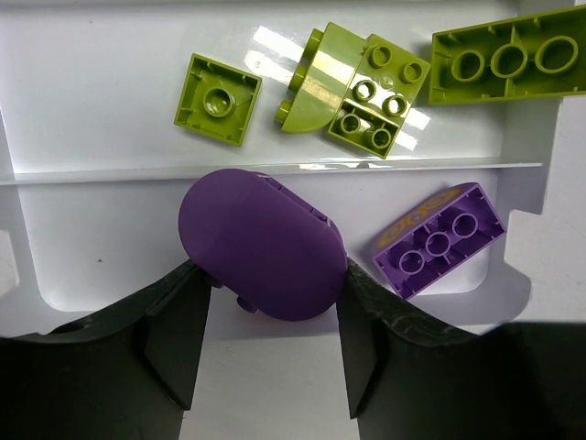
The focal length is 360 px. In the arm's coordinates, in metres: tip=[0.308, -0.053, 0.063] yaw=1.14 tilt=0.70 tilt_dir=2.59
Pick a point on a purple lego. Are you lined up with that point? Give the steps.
Purple lego: at (456, 222)
Going straight down, the gripper lands at: (273, 263)
Gap right in the image ~ 0.094 m
Gap up in the image ~ 0.010 m
Image right, in the arm's axes = (cos(yaw), sin(yaw)) = (cos(1.14), sin(1.14)) = (0.418, 0.909)
Image up, in the arm's axes = (-sin(yaw), cos(yaw)) = (-0.909, 0.418)
Move = gap right * image right + gap up * image up = 0.094 * (0.418, 0.909) + 0.010 * (-0.909, 0.418) = (0.030, 0.090) m
New position = tip + move = (0.308, -0.053) + (0.030, 0.090) = (0.338, 0.037) m
Length of the move = sqrt(0.030**2 + 0.090**2) = 0.095 m
Lined up (within 0.02 m)? 0.095 >= 0.02, so no
